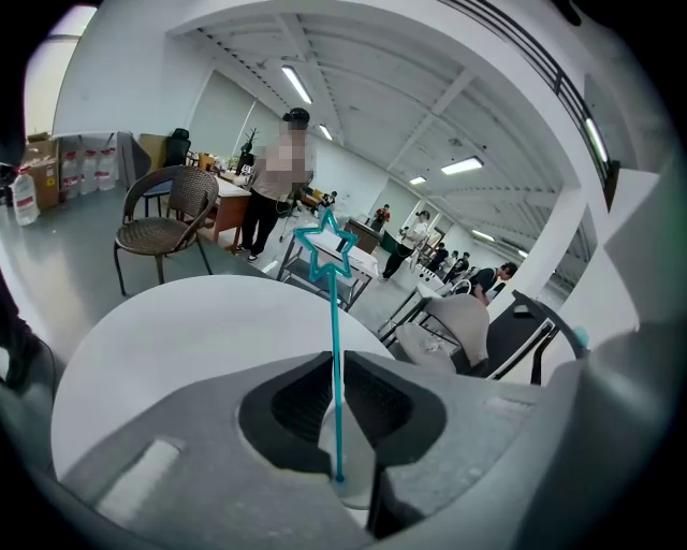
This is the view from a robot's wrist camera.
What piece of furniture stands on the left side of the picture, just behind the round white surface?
A brown woven armchair
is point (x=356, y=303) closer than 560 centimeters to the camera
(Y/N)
Y
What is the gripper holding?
A teal stick with a star-shaped outline on top
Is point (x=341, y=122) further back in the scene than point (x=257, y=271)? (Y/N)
Y
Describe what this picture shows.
A fisheye view from a gripper holding a teal star-tipped stick above a round white table, in a large white room with chairs, desks and several people in the background.
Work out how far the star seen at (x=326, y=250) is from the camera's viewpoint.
Roughly 117 centimeters from the viewpoint.
